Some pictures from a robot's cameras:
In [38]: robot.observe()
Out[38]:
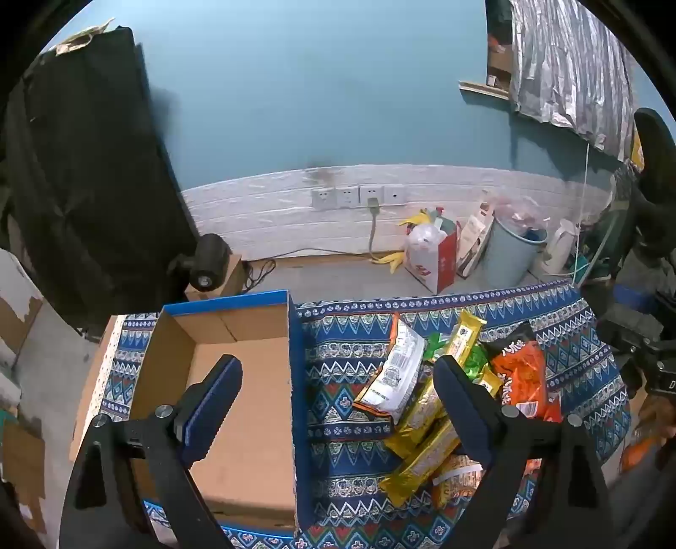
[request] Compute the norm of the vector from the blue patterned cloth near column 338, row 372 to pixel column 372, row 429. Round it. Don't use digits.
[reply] ten centimetres
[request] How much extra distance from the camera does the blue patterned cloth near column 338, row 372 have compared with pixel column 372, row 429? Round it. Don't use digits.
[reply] five centimetres
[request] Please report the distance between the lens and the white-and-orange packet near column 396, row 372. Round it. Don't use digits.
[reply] thirty-one centimetres
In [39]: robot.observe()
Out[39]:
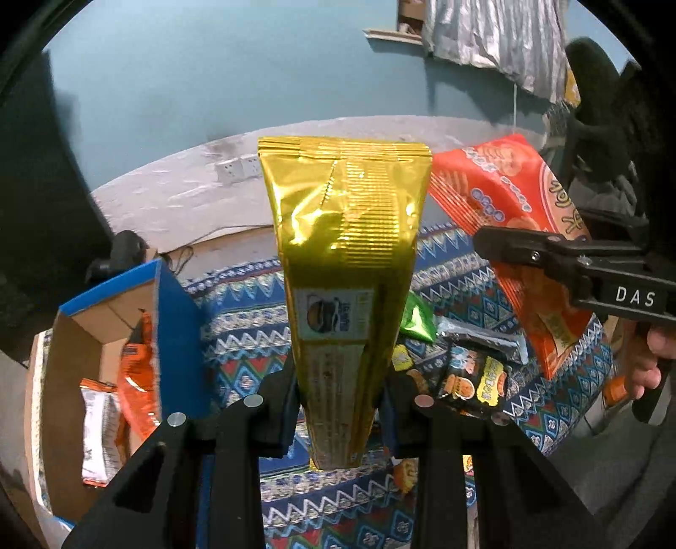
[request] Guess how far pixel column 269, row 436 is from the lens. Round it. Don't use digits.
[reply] seven centimetres
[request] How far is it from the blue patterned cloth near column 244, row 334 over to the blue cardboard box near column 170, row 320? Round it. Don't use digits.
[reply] ten centimetres
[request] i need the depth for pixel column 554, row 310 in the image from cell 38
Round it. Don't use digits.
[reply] forty centimetres
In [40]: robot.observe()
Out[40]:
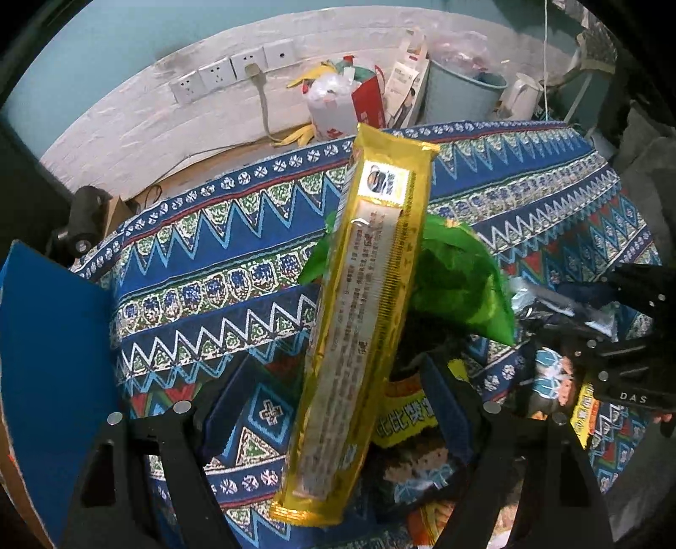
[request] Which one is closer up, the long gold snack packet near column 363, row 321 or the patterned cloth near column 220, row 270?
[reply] the long gold snack packet
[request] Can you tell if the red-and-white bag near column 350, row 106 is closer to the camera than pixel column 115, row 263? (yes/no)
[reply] no
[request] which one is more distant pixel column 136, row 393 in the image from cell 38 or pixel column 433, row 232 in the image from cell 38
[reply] pixel column 433, row 232 in the image from cell 38
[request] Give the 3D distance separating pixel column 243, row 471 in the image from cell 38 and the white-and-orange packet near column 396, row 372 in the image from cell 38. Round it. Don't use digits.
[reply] twenty-six centimetres
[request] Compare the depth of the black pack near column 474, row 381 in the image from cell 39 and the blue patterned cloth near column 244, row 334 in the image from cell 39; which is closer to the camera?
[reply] the black pack
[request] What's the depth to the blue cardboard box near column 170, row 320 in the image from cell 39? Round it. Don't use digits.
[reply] twenty-two centimetres
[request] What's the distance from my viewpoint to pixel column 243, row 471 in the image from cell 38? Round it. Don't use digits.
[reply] twenty-eight centimetres
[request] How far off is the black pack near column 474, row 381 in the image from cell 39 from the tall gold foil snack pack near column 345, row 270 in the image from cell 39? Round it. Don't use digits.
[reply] twenty-seven centimetres
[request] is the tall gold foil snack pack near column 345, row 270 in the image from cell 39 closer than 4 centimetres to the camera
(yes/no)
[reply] no
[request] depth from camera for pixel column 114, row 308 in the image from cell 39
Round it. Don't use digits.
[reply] twenty-six centimetres
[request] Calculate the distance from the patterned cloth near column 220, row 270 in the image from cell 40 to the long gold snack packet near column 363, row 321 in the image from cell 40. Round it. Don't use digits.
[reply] twelve centimetres
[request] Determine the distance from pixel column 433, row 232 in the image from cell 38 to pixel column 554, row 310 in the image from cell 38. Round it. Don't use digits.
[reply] forty-six centimetres
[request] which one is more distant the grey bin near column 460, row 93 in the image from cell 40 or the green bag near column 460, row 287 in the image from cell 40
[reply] the grey bin
